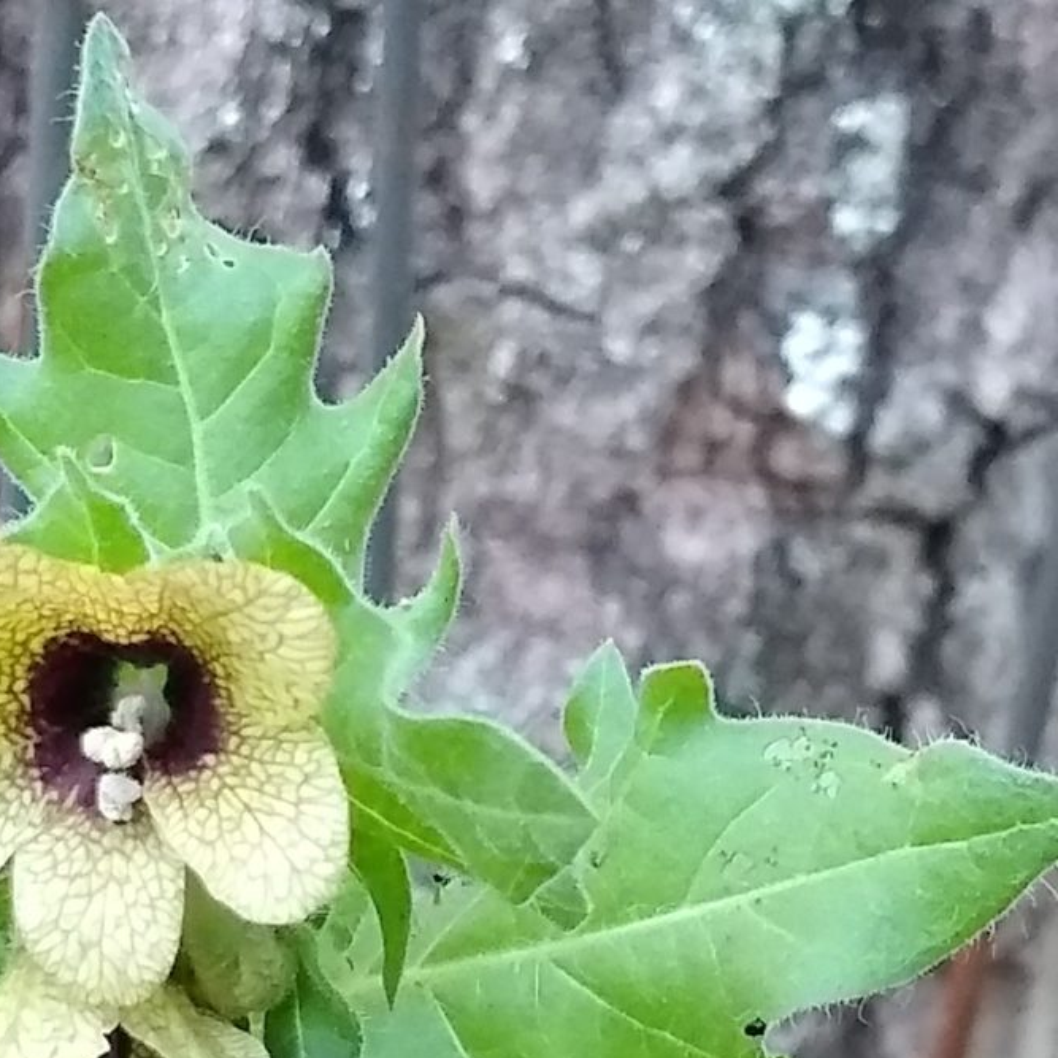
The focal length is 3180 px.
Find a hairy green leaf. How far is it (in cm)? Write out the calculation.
Position in the image: (175, 349)
Opposite edges: (57, 203), (356, 568)
Size in pixels = sqrt((356 - 57)**2 + (568 - 203)**2) = 472 px
True size ~ 2.8 cm
Distance = focal length * true size / size in pixels = 3180 * 2.8 / 472 = 18.9 cm
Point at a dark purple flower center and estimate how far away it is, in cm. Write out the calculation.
Position in the image: (92, 698)
Opposite edges: (27, 717), (218, 700)
Size in pixels = sqrt((218 - 27)**2 + (717 - 700)**2) = 192 px
True size ~ 1.0 cm
Distance = focal length * true size / size in pixels = 3180 * 1.0 / 192 = 16.6 cm
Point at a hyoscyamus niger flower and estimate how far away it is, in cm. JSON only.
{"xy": [78, 751], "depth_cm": 17.4}
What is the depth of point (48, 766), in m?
0.173
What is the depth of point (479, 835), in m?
0.166
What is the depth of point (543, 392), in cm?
26.4
